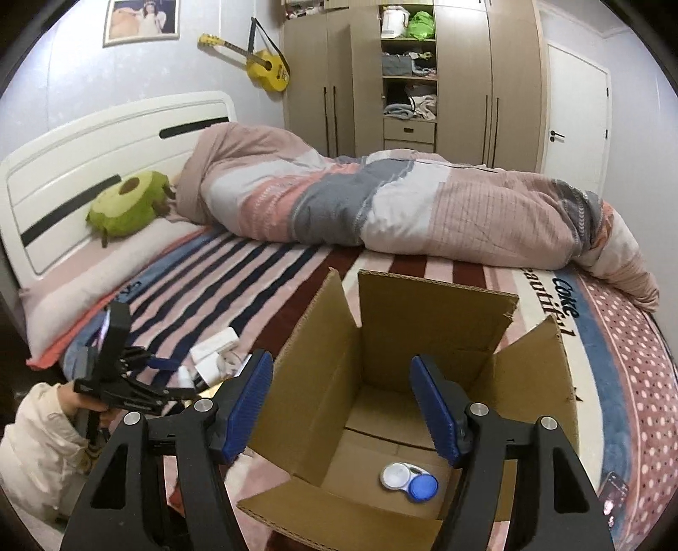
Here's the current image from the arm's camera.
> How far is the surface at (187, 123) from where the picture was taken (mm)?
approximately 1019 millimeters
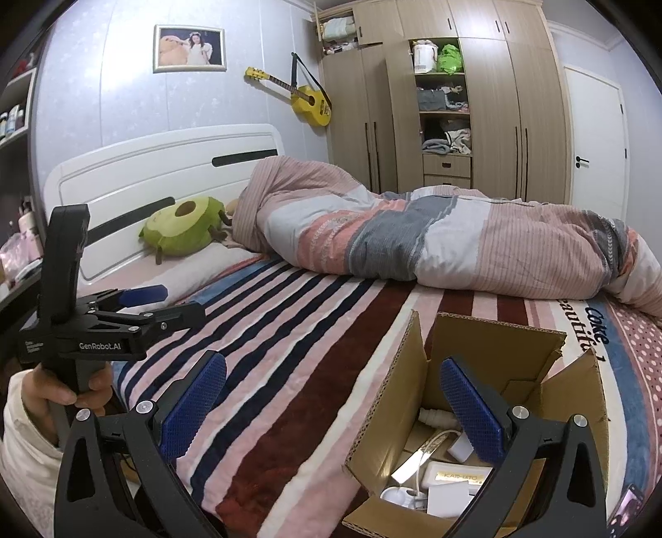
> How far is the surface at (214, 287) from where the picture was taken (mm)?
approximately 725 millimeters
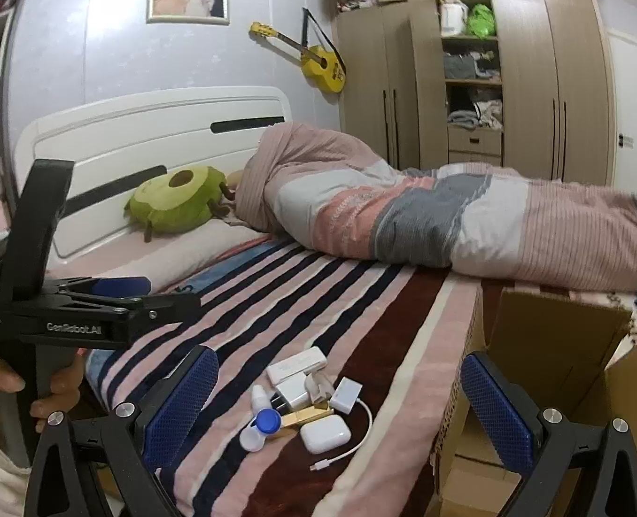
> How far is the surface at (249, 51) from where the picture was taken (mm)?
approximately 1347 millimeters
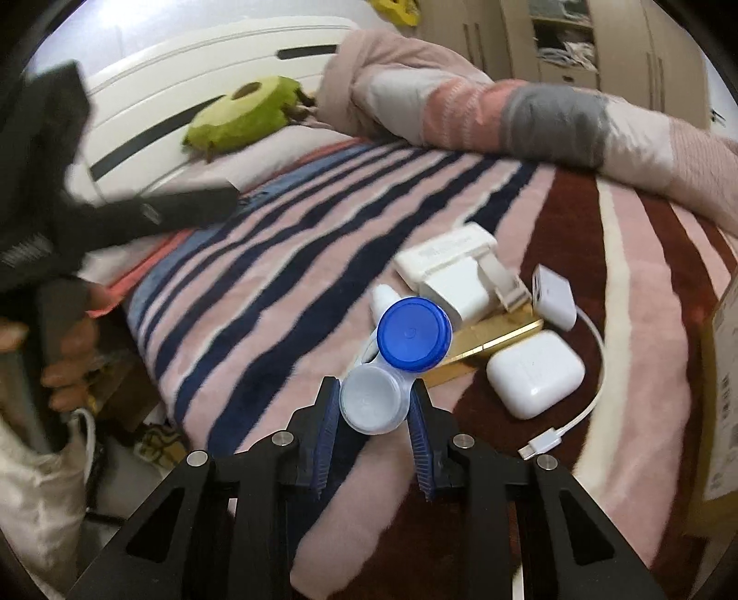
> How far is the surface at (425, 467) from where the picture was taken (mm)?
approximately 72 millimeters
